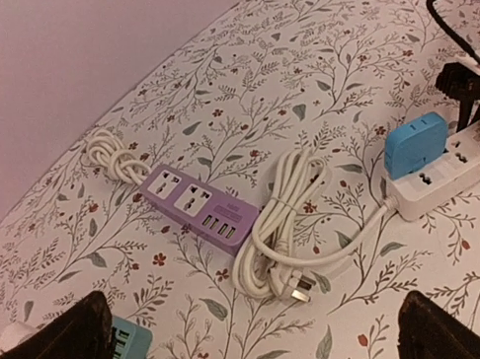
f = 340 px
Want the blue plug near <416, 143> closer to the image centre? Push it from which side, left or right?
right
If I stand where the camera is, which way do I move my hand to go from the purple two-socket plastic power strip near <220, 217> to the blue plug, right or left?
right
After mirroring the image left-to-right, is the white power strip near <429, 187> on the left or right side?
left
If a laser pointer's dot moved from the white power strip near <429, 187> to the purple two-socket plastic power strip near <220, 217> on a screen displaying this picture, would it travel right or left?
left
